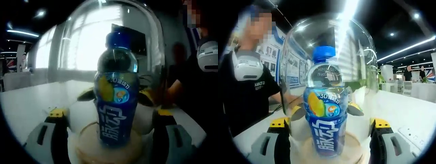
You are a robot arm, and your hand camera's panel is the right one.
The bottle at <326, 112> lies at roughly 3.1 in from the camera.
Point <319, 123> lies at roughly 3.2 in from the camera.
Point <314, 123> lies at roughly 3.3 in from the camera.
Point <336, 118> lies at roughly 3.3 in from the camera.
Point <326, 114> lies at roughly 3.1 in from the camera.
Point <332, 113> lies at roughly 3.1 in from the camera.
